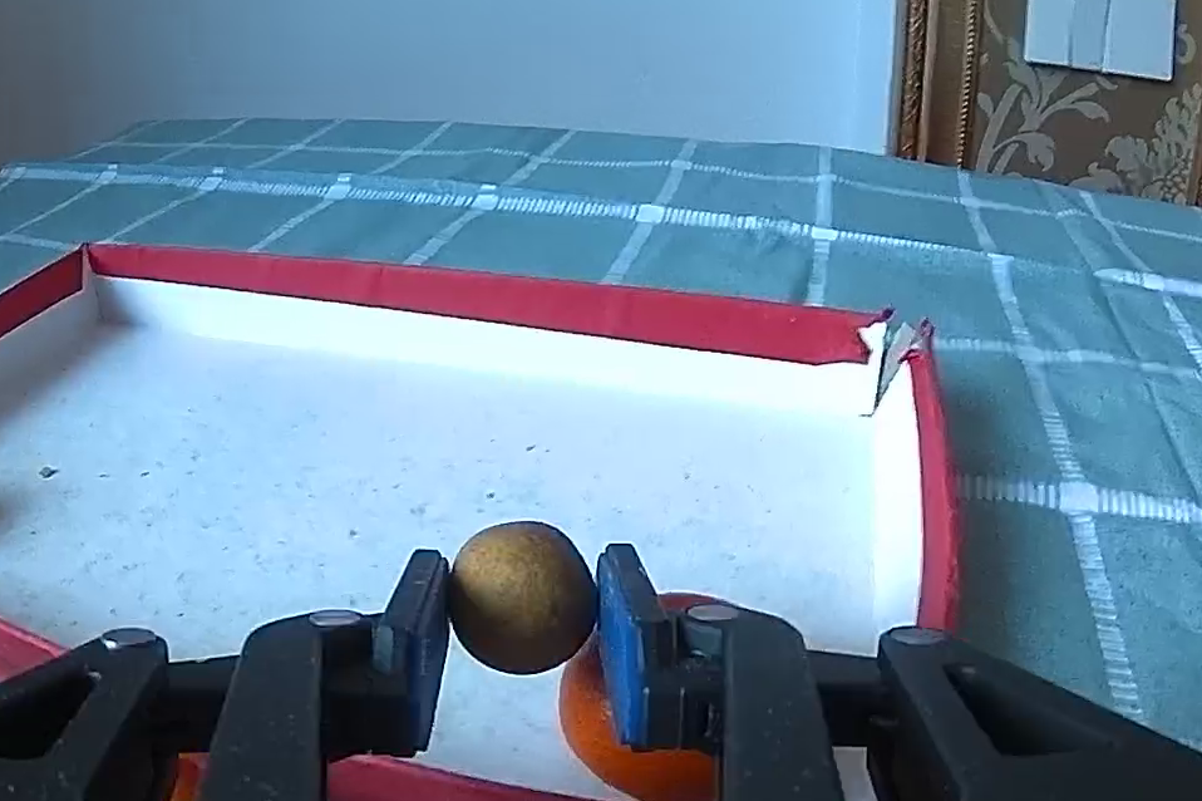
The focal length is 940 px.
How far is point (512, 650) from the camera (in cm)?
12.2
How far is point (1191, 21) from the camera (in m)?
0.698
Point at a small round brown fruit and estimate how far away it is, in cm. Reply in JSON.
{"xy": [520, 591], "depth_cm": 12.3}
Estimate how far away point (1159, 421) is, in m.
0.286
